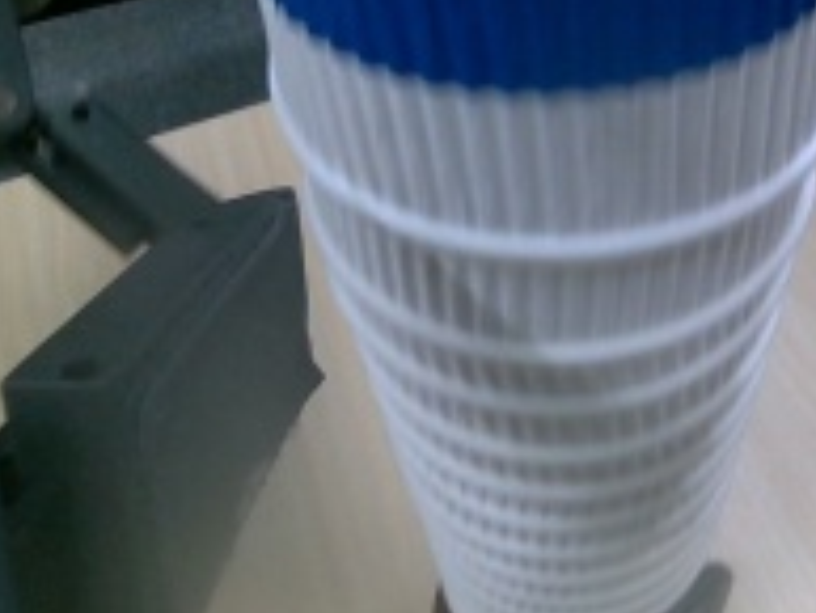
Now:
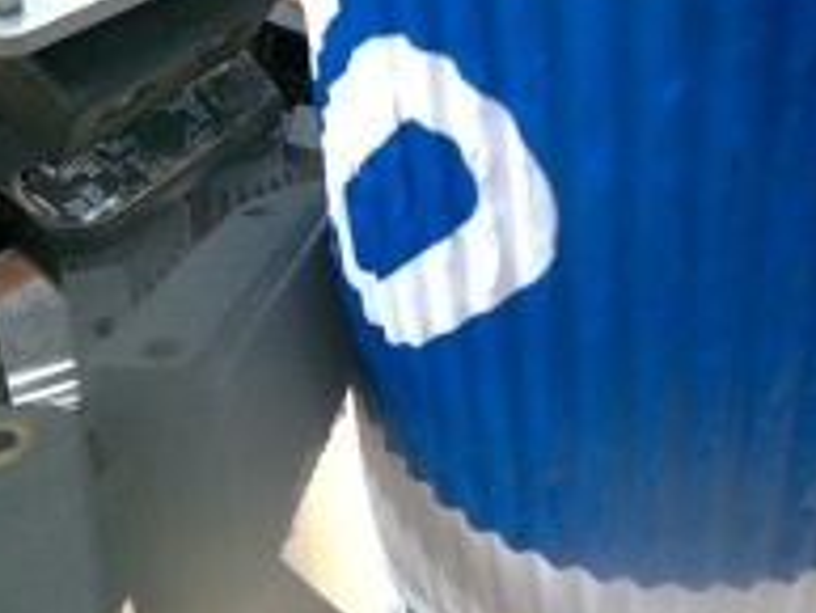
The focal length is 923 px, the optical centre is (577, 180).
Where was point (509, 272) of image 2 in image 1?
moved
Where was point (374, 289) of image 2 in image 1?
moved
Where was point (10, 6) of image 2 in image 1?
out of view
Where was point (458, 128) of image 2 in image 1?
out of view
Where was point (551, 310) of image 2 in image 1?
moved
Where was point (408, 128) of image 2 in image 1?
out of view
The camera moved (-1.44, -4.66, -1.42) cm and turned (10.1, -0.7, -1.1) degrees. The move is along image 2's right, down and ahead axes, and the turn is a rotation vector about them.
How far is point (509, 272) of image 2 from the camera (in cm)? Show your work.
Match in image 1: it moved, so can't triangulate
Depth by eye ≈ 6.3 cm
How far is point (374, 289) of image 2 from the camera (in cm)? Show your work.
Match in image 1: it moved, so can't triangulate
Depth by eye ≈ 7.3 cm
